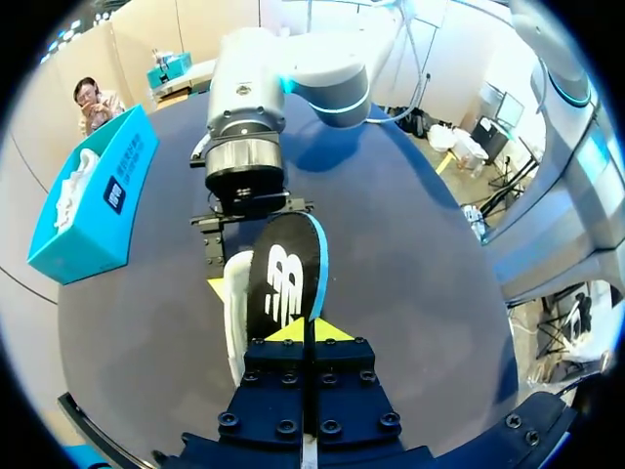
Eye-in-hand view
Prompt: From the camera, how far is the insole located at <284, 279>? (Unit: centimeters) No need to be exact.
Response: 12 cm

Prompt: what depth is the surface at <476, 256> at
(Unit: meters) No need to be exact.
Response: 0.29 m

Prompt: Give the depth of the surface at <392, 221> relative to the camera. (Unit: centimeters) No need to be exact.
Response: 32 cm

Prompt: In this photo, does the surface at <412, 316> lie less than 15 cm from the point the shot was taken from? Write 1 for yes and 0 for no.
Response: 0

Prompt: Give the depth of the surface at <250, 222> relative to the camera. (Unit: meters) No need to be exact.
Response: 0.30 m

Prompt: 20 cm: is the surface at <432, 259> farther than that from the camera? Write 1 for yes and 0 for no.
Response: 1

